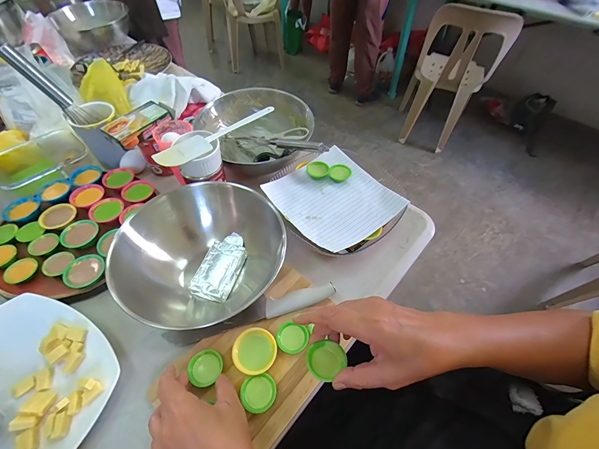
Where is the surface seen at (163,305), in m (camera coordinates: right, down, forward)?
(-0.183, 0.109, 0.380)

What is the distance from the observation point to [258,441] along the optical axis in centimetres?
33.3

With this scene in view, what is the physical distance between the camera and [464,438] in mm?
310

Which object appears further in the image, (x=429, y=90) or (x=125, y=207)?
(x=429, y=90)

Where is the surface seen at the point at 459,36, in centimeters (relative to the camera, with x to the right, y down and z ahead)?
(88.5, -103.7, 155.4)

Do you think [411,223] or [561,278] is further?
[561,278]

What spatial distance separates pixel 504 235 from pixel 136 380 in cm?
163.4

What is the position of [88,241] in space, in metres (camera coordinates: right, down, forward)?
(-0.363, 0.029, 0.484)

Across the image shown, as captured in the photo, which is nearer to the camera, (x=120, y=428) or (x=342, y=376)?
(x=342, y=376)

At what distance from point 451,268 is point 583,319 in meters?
1.126

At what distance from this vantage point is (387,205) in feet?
1.644

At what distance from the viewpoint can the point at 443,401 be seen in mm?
364

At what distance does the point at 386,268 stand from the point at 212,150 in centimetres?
35.7

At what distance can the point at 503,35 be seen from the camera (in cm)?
131.8

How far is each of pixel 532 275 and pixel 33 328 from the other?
170.3 cm

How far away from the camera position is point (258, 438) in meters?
0.335

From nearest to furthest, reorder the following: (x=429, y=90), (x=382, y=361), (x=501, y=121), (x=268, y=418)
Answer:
(x=382, y=361), (x=268, y=418), (x=429, y=90), (x=501, y=121)

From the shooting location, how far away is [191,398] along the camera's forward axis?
288 millimetres

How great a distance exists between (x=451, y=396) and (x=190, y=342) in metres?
0.355

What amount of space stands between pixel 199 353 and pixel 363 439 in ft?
0.787

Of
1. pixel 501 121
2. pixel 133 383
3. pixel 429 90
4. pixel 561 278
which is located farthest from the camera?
pixel 501 121

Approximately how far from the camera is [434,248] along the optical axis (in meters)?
1.374

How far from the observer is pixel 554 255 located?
1356 millimetres
